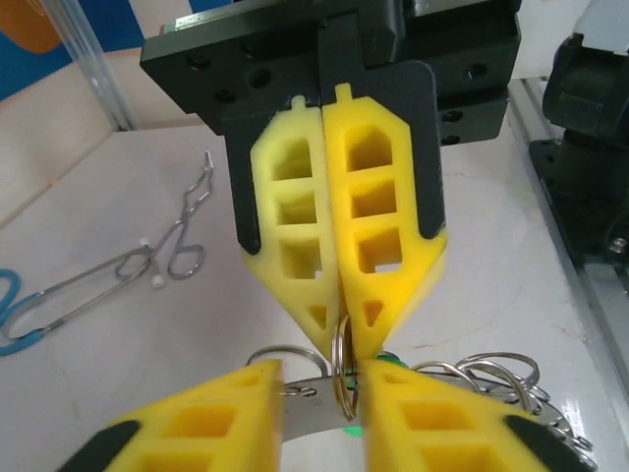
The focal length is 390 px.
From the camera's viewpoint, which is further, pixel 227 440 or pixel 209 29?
pixel 209 29

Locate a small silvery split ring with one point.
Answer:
(340, 378)

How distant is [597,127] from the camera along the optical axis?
0.311 metres

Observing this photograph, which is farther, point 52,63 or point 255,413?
point 52,63

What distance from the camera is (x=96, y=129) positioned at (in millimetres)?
768

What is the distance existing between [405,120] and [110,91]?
2.781 ft

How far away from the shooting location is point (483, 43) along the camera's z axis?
0.335ft

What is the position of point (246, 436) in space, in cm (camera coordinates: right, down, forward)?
(-1.1, 3.2, 6.2)

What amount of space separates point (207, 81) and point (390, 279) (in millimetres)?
75

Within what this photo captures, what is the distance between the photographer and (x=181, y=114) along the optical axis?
793 millimetres

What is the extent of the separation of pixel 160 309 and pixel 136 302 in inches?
1.32

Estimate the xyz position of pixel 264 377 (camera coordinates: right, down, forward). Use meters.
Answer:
(-0.011, 0.030, 0.081)

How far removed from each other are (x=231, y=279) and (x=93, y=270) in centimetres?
17.3

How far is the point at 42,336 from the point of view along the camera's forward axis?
379 mm

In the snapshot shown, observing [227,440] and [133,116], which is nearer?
[227,440]

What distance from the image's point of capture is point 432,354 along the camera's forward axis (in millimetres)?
295

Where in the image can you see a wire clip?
(147, 261)

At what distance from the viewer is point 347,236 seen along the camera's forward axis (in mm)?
90

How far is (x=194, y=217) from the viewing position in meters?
0.487
